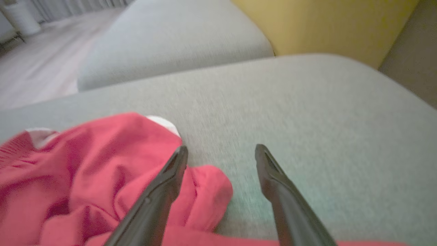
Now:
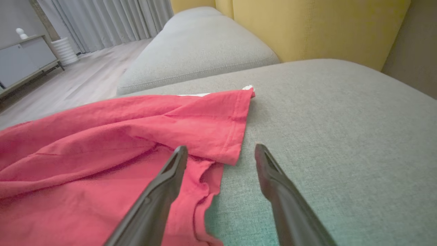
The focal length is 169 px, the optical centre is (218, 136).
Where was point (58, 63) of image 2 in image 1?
[17, 33]
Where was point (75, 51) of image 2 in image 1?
[37, 19]
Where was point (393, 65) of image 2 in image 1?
[394, 63]
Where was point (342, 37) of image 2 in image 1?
[346, 29]
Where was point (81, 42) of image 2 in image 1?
[44, 7]
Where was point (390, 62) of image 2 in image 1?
[389, 59]
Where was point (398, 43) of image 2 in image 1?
[401, 40]
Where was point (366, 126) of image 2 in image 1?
[388, 172]
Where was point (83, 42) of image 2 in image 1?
[46, 8]
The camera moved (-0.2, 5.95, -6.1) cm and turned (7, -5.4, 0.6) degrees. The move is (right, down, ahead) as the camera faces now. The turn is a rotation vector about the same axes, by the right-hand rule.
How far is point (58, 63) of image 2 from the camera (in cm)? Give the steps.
Match in image 1: (17, 33)
Lens distortion: too large to triangulate
Depth: about 225.2 cm
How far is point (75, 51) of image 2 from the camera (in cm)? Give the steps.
Match in image 1: (37, 19)
Lens distortion: too large to triangulate
Depth: about 295.9 cm
